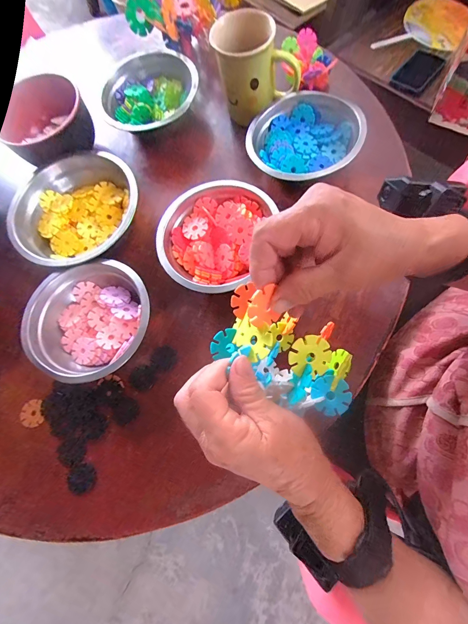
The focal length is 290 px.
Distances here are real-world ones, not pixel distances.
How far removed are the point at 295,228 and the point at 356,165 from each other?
0.309 meters

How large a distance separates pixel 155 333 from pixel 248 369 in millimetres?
205

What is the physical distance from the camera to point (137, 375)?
35.7cm

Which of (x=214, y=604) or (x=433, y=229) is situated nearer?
(x=433, y=229)

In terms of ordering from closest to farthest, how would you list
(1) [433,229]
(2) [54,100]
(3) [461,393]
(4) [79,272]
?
(1) [433,229] < (3) [461,393] < (4) [79,272] < (2) [54,100]

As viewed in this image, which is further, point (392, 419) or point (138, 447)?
point (138, 447)

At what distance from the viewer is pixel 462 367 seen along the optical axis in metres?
0.225

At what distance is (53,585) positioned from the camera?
73.2 cm

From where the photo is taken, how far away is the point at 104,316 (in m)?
0.375

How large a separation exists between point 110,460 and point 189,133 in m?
0.474

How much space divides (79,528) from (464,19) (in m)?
1.323

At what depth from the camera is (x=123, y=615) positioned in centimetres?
67.5

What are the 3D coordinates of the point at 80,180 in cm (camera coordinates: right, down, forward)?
(-19.6, -16.4, 43.6)

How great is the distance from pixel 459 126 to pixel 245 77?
0.510m

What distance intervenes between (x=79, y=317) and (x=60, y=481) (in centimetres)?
18.7

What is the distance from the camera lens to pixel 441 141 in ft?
2.130

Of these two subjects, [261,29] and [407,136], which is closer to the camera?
[261,29]

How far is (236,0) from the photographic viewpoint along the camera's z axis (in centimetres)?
48.6

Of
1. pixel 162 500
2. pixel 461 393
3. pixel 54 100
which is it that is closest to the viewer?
pixel 461 393

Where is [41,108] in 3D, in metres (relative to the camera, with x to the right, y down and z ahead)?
(-0.255, -0.267, 0.472)

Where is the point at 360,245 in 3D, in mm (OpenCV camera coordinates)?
(78, -37, 172)

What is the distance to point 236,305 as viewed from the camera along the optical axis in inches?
9.25

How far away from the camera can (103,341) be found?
35.9 centimetres
